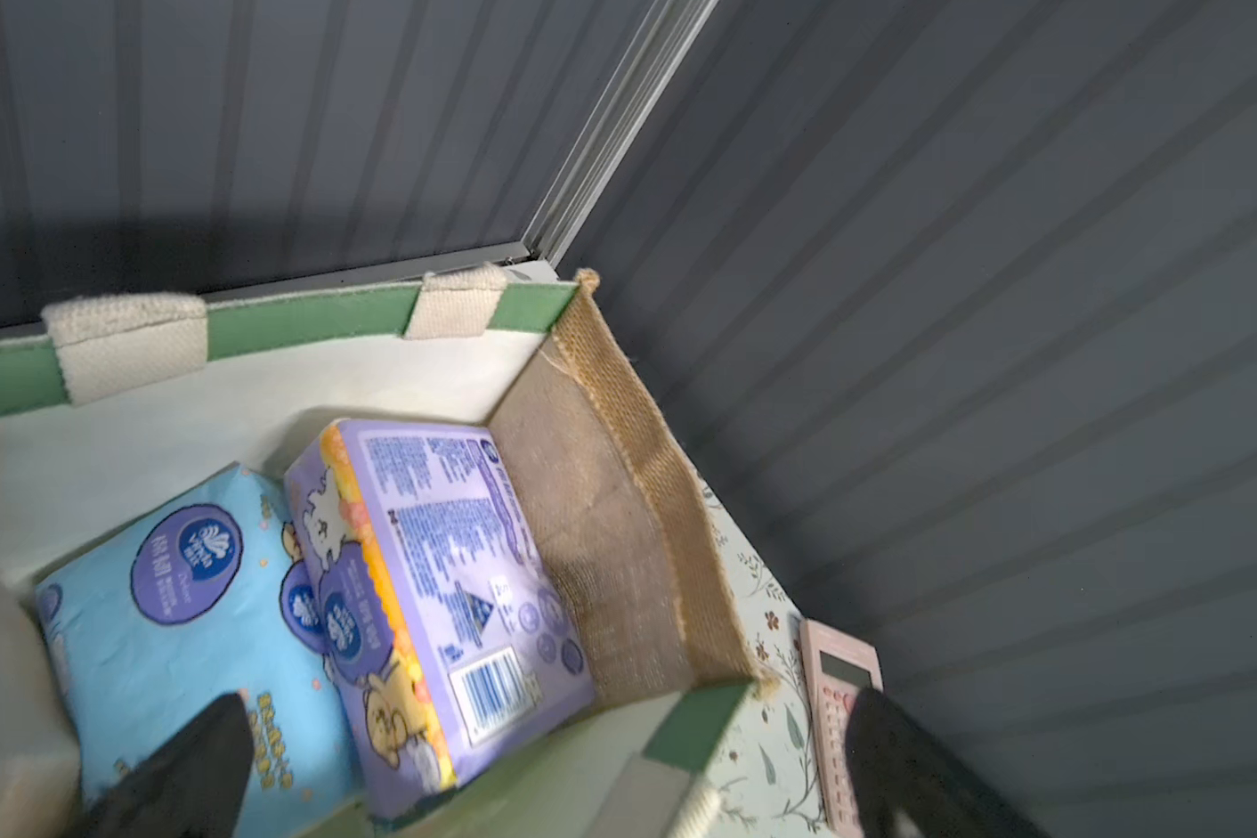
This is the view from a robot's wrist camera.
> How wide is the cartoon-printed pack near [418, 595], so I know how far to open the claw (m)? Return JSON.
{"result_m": 0.103}
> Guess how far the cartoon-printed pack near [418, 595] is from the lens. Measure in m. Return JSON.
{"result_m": 0.225}
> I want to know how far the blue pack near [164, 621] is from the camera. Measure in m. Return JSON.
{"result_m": 0.231}
